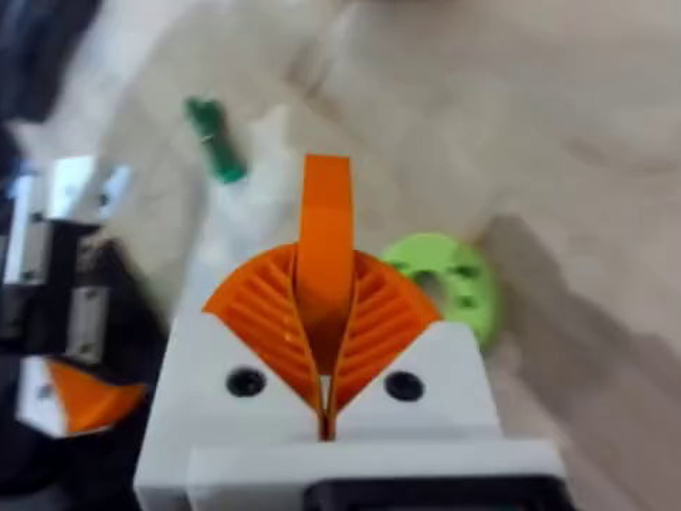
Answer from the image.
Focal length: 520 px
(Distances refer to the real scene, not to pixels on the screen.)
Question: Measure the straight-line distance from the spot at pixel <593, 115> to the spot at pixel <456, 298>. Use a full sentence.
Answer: The actual distance between the spot at pixel <593, 115> and the spot at pixel <456, 298> is close to 0.141 metres.

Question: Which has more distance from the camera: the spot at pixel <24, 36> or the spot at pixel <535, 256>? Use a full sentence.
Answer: Of the spot at pixel <535, 256> and the spot at pixel <24, 36>, the camera is farther from the spot at pixel <24, 36>.

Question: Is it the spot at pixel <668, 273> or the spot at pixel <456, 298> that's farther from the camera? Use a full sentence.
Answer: Between the spot at pixel <668, 273> and the spot at pixel <456, 298>, the one lying at greater depth is the spot at pixel <456, 298>.

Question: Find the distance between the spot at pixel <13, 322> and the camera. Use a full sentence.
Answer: The depth at the spot at pixel <13, 322> is 0.326 metres.

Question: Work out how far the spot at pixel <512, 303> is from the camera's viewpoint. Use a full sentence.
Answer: The spot at pixel <512, 303> sits 0.339 metres from the camera.

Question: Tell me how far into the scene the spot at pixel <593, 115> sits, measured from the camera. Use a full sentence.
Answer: The depth at the spot at pixel <593, 115> is 0.327 metres.

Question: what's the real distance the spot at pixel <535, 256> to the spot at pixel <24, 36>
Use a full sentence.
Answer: Measured in 3D, the distance from the spot at pixel <535, 256> to the spot at pixel <24, 36> is 0.764 metres.

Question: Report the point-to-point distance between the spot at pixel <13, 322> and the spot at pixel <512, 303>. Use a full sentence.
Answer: The spot at pixel <512, 303> lies at a distance from the spot at pixel <13, 322> of about 0.323 metres.

